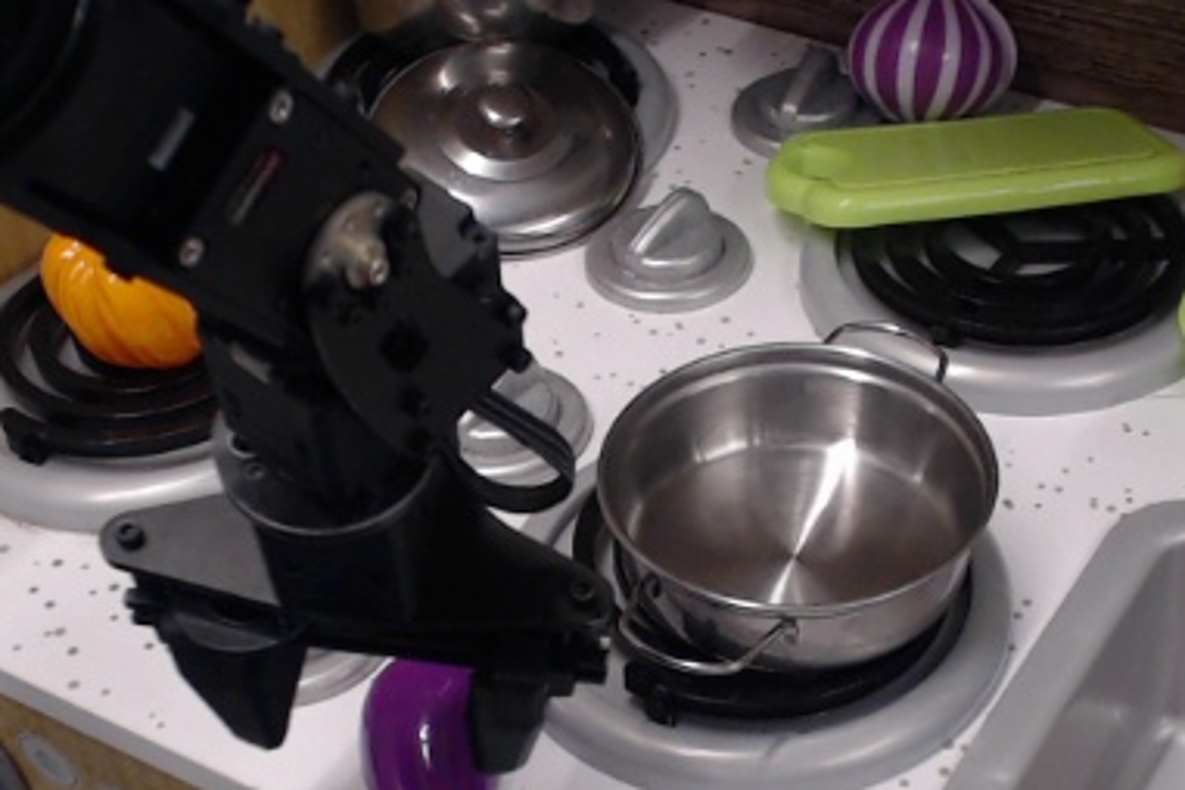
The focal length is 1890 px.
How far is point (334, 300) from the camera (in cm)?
27.3
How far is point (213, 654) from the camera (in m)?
0.386
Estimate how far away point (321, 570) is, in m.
0.357
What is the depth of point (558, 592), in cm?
37.5
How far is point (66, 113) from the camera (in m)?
0.205
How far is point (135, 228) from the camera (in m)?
0.250
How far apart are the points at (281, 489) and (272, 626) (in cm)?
6.9
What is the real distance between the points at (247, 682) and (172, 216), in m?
0.168
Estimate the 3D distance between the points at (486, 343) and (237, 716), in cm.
13.3
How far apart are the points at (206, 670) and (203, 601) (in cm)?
1.6
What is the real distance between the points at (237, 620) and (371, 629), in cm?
3.5
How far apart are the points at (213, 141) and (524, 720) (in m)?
0.171
